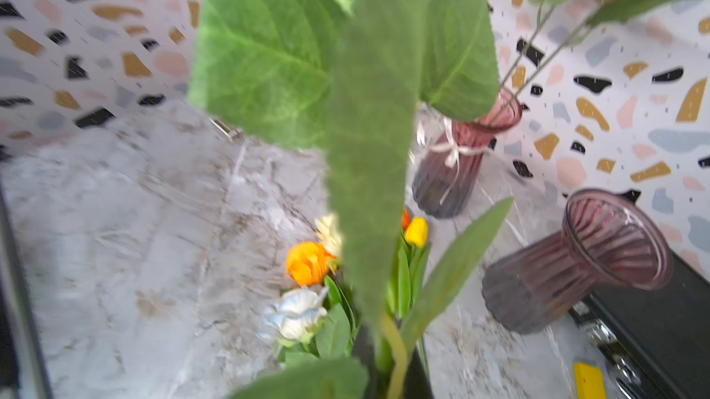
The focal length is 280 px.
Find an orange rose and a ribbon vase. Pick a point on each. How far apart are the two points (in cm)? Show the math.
Orange rose: pixel (310, 260), depth ≈ 38.0 cm
Ribbon vase: pixel (446, 173), depth ≈ 41.2 cm
Gap across the image ≈ 22.5 cm
Depth gap = 41.2 - 38.0 = 3.2 cm
Total distance = √(gap across the image² + depth gap²) = √(22.5² + 3.2²) = 22.7 cm
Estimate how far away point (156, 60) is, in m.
0.571
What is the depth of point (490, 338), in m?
0.396
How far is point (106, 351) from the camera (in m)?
0.334
